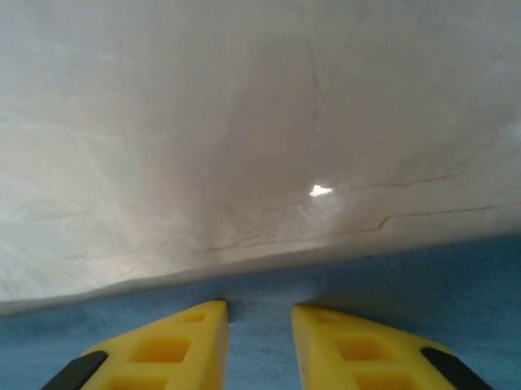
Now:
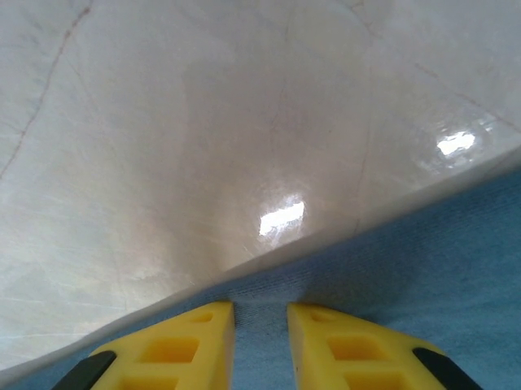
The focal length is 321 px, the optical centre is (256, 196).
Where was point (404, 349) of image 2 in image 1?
on the gripper
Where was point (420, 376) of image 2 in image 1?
on the gripper
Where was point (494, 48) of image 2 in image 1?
out of view
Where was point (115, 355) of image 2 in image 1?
on the gripper
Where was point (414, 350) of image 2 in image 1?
on the gripper
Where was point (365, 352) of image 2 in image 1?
on the gripper
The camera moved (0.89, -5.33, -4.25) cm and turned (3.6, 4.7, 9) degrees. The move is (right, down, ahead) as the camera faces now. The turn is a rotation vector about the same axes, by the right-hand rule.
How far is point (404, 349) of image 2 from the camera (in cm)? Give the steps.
Same point in image 1: it moves with the camera, so can't triangulate
Estimated depth ≈ 6.2 cm
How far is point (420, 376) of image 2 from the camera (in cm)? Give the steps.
Same point in image 1: it moves with the camera, so can't triangulate
Estimated depth ≈ 5.4 cm
